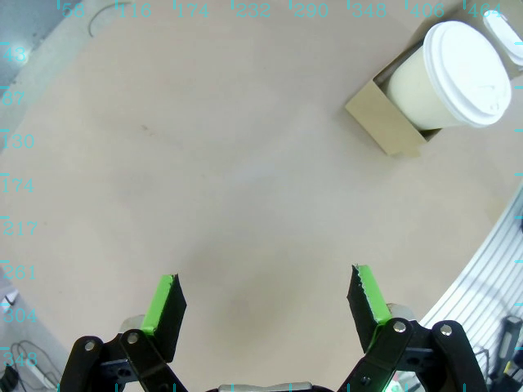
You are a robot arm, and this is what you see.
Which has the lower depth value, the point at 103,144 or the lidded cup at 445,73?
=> the lidded cup at 445,73
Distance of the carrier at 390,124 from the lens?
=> 28.3 centimeters
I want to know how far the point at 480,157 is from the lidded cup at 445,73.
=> 27.3 centimeters
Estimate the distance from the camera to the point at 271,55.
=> 34.2 centimeters
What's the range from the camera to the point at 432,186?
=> 35.2 centimeters
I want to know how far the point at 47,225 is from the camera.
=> 32.7 centimeters
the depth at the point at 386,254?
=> 34.8 centimeters
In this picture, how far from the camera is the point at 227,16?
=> 34.0 centimeters
